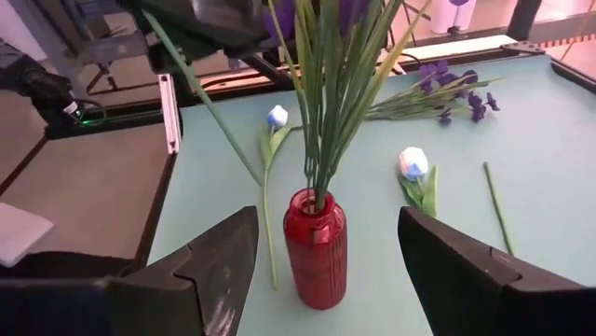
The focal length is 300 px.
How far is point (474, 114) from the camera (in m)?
0.51
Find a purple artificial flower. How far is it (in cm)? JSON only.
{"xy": [491, 102], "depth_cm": 50.2}
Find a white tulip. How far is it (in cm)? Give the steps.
Location: (413, 158)
Opposite edges: (413, 147), (413, 180)
Apparent size = 180 - 147 = 33 px
Real size: about 4.7 cm
Distance = focal length * real size / apparent size = 300 * 4.7 / 33 = 42.7 cm
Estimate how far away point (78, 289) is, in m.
0.03
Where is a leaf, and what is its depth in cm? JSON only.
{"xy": [429, 200], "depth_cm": 36.9}
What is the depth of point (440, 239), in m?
0.08
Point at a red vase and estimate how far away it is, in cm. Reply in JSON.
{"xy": [315, 231], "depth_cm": 22.6}
